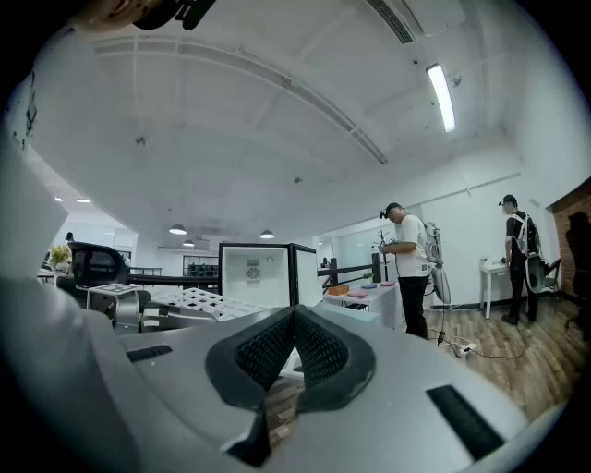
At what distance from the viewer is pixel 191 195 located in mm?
3433

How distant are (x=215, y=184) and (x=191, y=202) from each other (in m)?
1.212

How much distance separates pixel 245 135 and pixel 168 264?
557.6 centimetres

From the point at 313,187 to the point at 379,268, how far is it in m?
2.832

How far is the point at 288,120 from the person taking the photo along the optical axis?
2.137m

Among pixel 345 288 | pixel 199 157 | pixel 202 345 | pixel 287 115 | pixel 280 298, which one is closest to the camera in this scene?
pixel 202 345

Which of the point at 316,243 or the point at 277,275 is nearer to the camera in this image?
the point at 277,275

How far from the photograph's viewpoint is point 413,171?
2569 millimetres

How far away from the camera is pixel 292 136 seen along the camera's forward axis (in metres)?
2.466

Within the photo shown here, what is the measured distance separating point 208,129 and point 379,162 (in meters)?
3.855

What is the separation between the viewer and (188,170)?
270.0cm

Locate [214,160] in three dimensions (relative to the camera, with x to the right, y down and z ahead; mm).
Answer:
(-1816, -1702, 2656)

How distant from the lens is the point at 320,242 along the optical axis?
17.120 ft

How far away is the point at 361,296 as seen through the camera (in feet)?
4.097

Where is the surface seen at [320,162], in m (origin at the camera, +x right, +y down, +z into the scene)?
(0.610, -1.823, 3.180)

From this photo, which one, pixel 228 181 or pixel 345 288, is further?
pixel 228 181

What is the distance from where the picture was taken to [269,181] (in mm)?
3557
